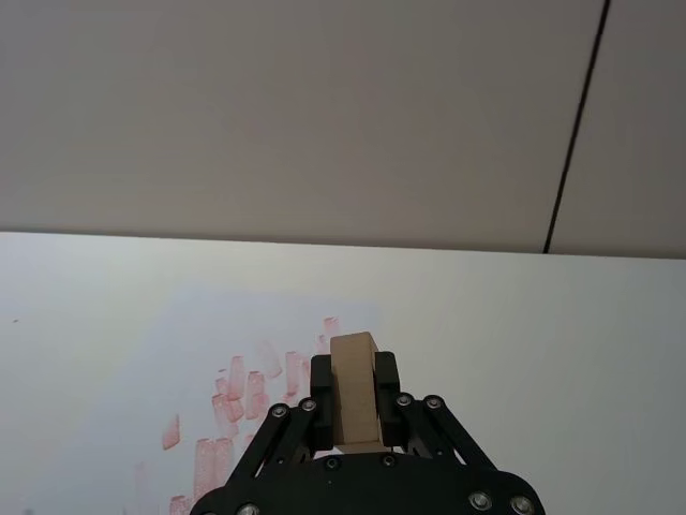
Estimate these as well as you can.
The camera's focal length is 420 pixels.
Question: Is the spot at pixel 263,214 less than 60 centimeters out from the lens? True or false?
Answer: True

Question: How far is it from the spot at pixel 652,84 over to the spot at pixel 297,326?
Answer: 32.3 centimeters

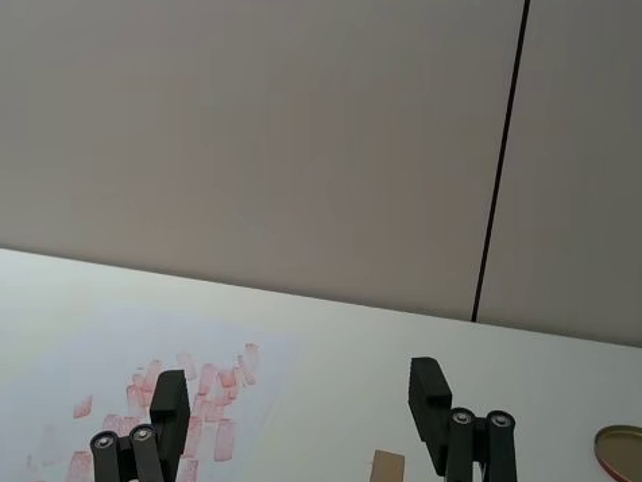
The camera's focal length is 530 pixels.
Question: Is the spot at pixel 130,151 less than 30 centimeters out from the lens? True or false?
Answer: False

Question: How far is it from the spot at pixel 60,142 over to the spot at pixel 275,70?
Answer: 27.2 centimeters

